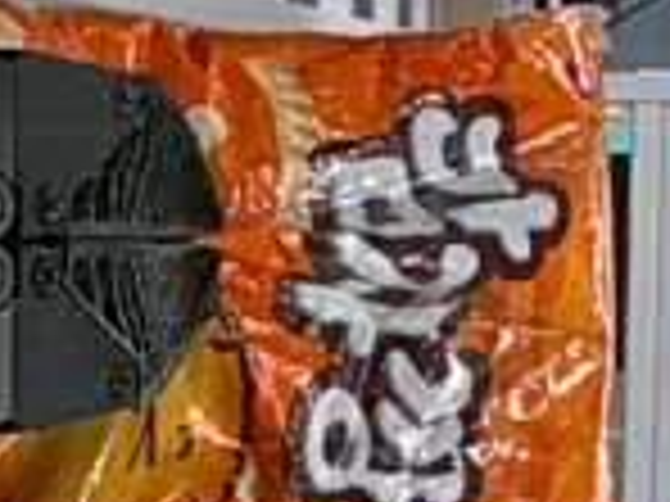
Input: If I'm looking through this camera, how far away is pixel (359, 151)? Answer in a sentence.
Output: It's roughly 24.1 centimeters from the lens.
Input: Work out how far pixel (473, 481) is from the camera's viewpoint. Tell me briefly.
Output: About 26.0 centimeters.
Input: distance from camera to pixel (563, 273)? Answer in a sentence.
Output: It's roughly 25.2 centimeters from the lens.
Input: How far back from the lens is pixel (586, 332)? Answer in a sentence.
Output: Its depth is about 25.4 centimeters.
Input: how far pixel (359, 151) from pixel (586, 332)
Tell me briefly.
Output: roughly 7.6 centimeters
